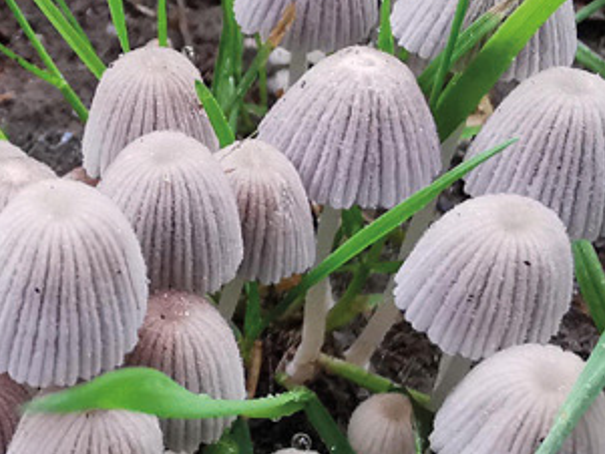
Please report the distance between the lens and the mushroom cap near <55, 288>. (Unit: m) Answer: roughly 0.158 m
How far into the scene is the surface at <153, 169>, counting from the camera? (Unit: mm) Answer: roughly 165 mm
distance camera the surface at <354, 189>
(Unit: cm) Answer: roughly 17.2 cm
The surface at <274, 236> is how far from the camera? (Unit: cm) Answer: roughly 17.1 cm
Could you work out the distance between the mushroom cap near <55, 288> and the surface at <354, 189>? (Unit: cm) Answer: roughly 3.0 cm
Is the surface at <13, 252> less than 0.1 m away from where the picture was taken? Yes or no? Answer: no
